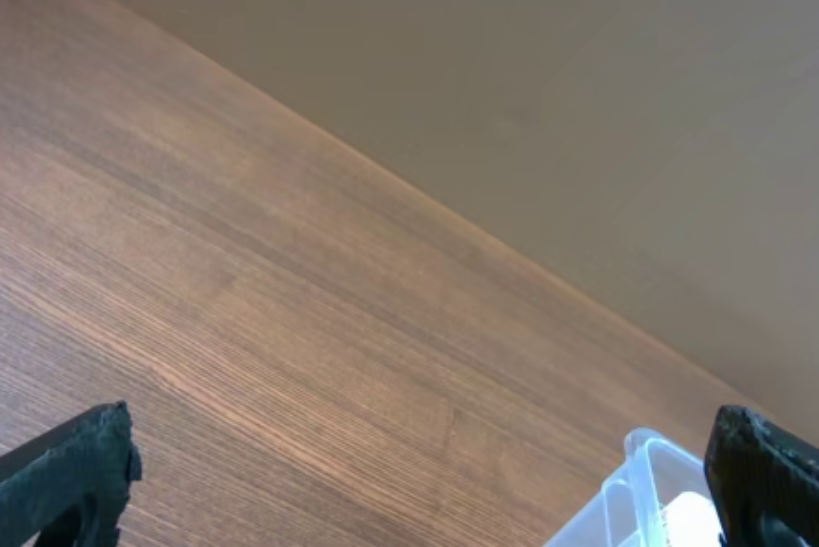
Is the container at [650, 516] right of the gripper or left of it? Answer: Right.
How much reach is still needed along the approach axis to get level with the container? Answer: About 10 cm.
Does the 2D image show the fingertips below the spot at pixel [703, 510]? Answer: No.
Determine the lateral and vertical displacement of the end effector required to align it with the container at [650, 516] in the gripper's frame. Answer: 9 cm right; 14 cm down.
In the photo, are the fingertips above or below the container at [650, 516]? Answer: Above.
